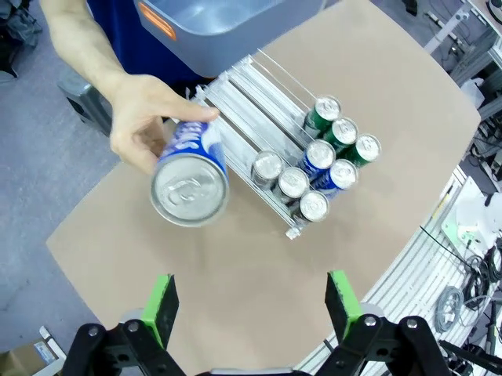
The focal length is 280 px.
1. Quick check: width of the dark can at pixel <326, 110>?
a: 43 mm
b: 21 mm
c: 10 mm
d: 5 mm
a: 43 mm
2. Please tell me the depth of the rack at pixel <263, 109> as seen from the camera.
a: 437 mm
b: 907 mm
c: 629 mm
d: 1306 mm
c: 629 mm
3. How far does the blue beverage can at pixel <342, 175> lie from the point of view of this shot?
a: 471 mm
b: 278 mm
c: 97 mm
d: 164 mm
a: 471 mm
